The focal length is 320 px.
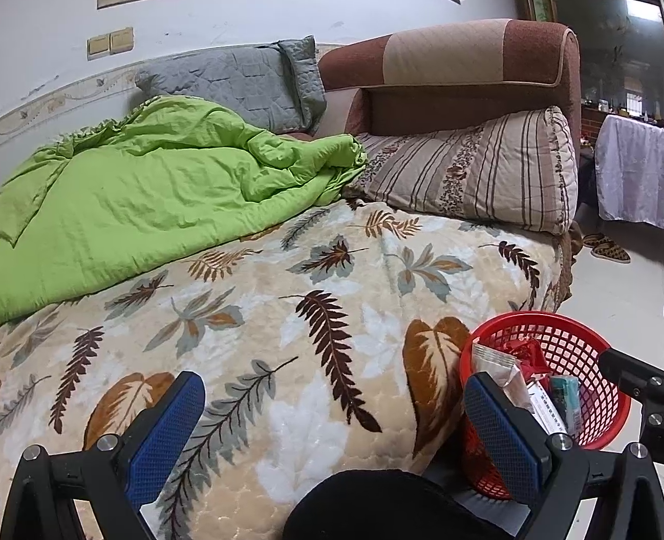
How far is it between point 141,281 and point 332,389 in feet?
1.61

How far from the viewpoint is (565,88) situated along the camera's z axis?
1.633ft

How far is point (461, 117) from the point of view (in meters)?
0.78

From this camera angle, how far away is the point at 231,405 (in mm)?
278

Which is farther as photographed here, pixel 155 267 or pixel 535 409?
pixel 155 267

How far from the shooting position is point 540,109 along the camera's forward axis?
1.886 ft

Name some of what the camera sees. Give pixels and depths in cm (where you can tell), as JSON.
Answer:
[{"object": "brown headboard", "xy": [465, 61], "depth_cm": 65.2}, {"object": "green quilt", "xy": [148, 199], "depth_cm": 66.6}, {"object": "striped pillow", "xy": [480, 168], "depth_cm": 63.0}, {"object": "basket", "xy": [598, 404]}, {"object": "leaf-patterned blanket", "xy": [286, 327], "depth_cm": 38.7}]

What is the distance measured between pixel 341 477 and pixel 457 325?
0.790 feet

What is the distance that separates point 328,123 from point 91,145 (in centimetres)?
81.8

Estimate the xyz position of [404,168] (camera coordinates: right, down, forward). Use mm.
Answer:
(189, -266, 780)

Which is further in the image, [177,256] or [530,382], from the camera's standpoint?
[177,256]

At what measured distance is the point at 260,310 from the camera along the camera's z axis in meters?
0.43

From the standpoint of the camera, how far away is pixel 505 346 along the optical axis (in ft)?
1.13

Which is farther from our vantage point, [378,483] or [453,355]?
[453,355]

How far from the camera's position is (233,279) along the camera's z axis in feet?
1.70

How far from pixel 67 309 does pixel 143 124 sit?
1.924 ft

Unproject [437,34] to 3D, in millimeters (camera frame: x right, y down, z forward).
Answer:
(304, -695, 695)

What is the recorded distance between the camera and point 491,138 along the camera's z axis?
0.65 m
